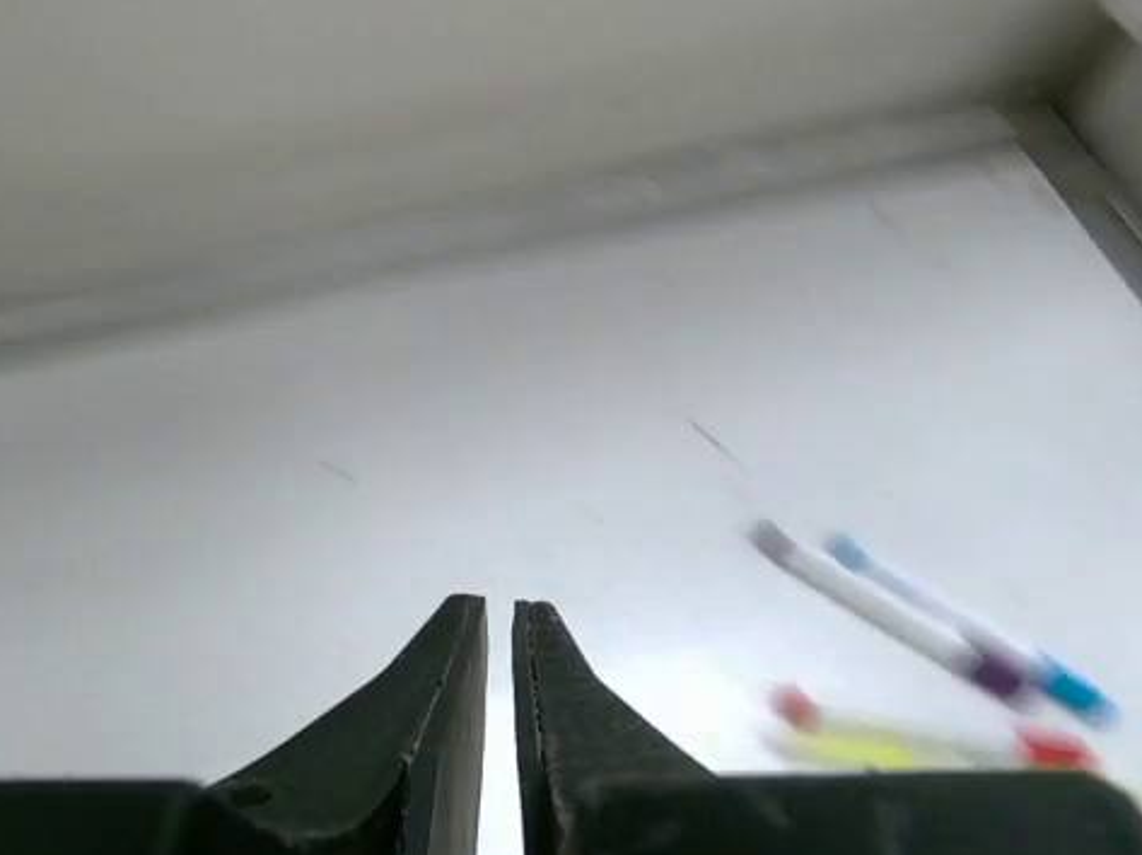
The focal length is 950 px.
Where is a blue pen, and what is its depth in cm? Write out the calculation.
Pixel: (1044, 670)
Edges: (828, 536), (1113, 717)
Size in pixels = sqrt((1113 - 828)^2 + (717 - 536)^2) = 338 px
Actual size ≈ 13.6 cm
Distance from the camera = focal length * actual size / size in pixels = 950 * 13.6 / 338 = 38.2 cm
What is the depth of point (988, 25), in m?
0.507
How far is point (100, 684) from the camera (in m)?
0.347
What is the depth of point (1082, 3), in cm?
51.5
